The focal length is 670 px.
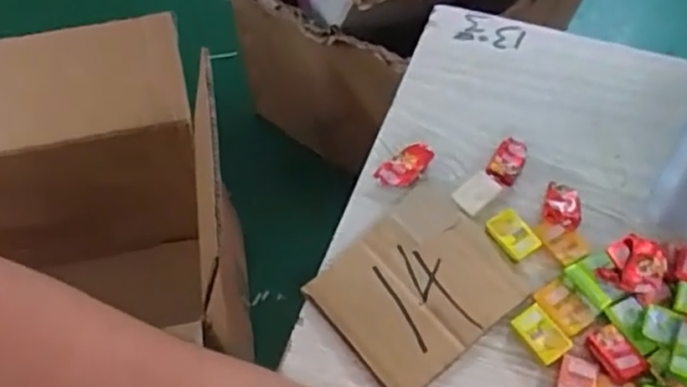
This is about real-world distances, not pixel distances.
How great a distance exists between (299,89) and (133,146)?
0.280 meters

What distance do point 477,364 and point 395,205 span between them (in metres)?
0.097

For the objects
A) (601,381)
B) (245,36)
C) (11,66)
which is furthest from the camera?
(245,36)

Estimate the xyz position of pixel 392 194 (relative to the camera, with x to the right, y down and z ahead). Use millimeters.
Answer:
(27, 1, 375)

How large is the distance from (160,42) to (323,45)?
0.211 meters

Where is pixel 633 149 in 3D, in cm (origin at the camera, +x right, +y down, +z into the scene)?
(16.6, -2.5, 38.5)

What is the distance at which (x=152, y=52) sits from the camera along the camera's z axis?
88.1 centimetres

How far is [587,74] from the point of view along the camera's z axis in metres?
0.408

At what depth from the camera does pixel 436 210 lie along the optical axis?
0.363m

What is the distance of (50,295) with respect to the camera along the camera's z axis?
33.5cm

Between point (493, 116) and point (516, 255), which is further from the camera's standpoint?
point (493, 116)

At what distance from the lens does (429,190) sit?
37.2 centimetres

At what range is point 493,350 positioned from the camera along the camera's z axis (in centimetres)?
32.7

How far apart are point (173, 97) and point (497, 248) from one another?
27.45 inches

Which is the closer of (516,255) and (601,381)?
(601,381)

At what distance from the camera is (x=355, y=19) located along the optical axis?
90.7 cm

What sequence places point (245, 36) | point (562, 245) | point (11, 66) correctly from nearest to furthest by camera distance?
1. point (562, 245)
2. point (11, 66)
3. point (245, 36)

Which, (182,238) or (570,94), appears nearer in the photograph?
(570,94)

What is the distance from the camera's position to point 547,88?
0.408m

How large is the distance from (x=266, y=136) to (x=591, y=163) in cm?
92.5

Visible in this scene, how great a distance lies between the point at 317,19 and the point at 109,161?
1.098 feet

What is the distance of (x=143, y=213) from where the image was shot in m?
1.025

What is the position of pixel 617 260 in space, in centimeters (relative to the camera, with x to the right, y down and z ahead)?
(13.7, 3.4, 33.5)
